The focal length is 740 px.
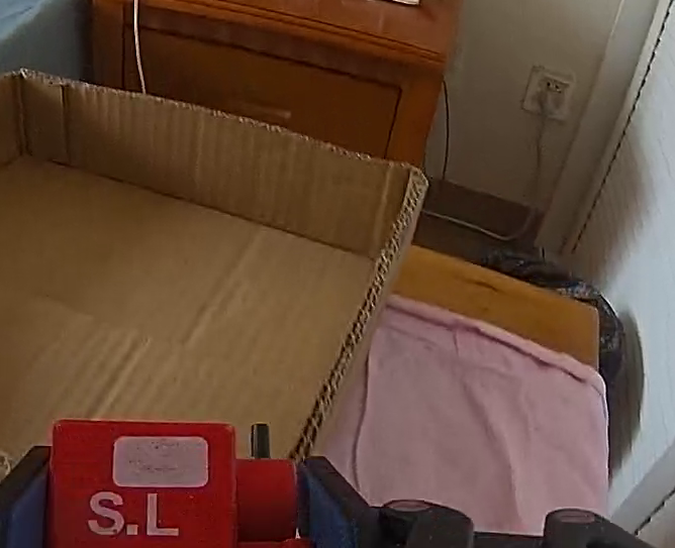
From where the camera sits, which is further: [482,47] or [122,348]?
[482,47]

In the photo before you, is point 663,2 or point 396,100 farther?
point 663,2

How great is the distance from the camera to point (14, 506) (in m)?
0.098

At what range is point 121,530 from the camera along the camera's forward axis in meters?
0.109

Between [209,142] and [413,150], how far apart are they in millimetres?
602

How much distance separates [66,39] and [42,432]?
0.791 meters

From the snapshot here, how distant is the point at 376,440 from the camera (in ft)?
1.137

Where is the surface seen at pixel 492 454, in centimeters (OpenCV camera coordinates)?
(7.7, 8.5, 35.1)

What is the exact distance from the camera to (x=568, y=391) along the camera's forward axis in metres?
0.395

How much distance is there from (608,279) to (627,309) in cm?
13.0

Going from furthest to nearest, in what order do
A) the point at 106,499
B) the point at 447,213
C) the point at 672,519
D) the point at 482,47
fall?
the point at 447,213, the point at 482,47, the point at 672,519, the point at 106,499

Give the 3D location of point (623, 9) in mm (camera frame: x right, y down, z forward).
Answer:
(502, -439, 1159)

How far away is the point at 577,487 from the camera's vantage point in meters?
0.347

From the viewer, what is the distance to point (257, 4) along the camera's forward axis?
35.64 inches

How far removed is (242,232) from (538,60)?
1006 millimetres

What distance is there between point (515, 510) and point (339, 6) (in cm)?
77.0

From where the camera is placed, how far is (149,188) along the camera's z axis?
1.445 feet

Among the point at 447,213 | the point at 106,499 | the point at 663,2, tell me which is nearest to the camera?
the point at 106,499

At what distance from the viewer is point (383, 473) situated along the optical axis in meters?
0.333

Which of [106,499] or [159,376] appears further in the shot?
[159,376]

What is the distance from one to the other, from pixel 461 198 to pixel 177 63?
2.269 ft

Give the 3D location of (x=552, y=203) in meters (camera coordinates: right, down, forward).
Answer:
(0.418, -0.135, 1.410)

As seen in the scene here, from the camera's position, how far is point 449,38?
3.058 feet
